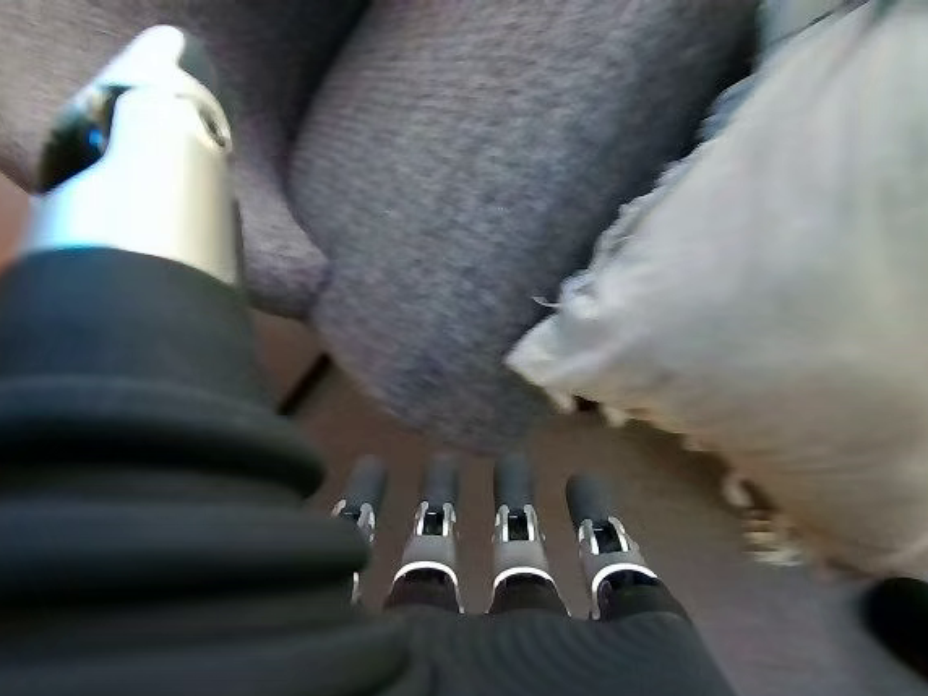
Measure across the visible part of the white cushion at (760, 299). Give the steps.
Real span ≈ 46.3 cm
Endpoints: (760, 59), (760, 558)
Span in the image = 558 − 59 = 499 px
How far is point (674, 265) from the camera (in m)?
0.326
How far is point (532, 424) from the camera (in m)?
0.452
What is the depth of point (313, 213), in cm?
56.0
